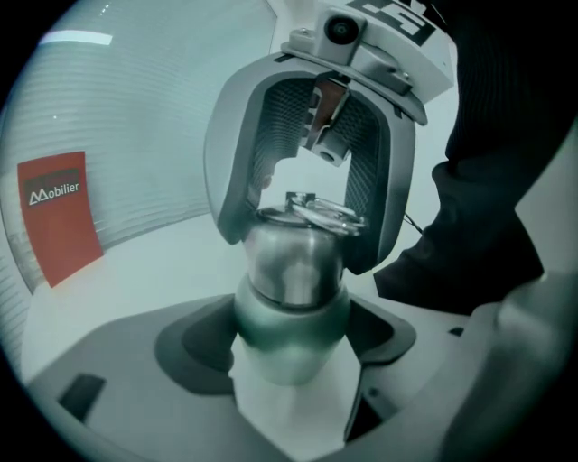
**Question:** For this image, determine the depth of the spot at (x=189, y=270). Answer in m. Tell me briefly.
**Answer:** The scene depth at the spot at (x=189, y=270) is 0.218 metres.

**Question:** What depth does the camera see the spot at (x=187, y=214) at, in m? Use a full sentence.
**Answer:** From where the picture was taken, the spot at (x=187, y=214) is about 0.470 metres away.

**Question:** Tell me how far it is between the spot at (x=193, y=166) and the spot at (x=187, y=214). Answer in m. Use a full sentence.
**Answer:** Taking depth into account, the spot at (x=193, y=166) and the spot at (x=187, y=214) are 0.191 metres apart.

**Question:** what is distance of the spot at (x=219, y=237) to the camera
Answer in m. Use a full sentence.
**Answer:** Along the camera's viewing axis, the spot at (x=219, y=237) is 0.356 metres out.

